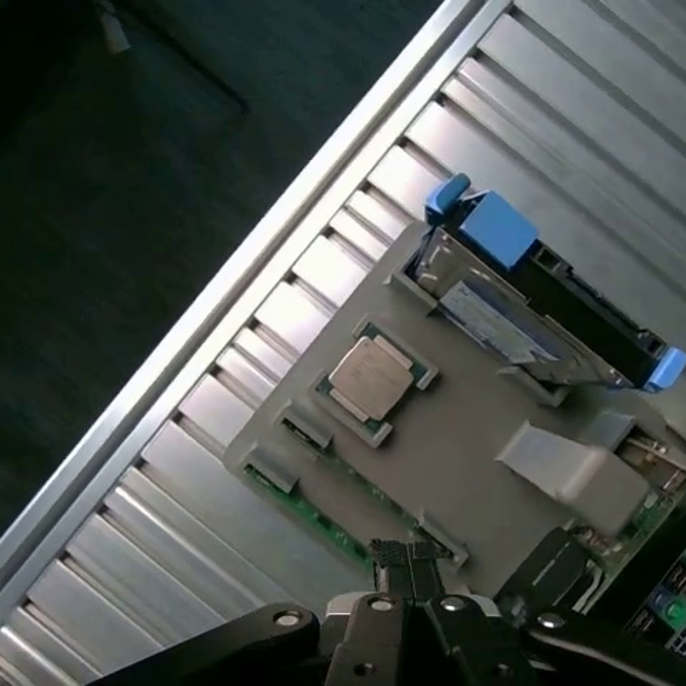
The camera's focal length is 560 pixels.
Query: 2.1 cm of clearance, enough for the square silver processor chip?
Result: No
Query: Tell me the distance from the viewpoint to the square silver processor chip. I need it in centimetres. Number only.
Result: 35.3
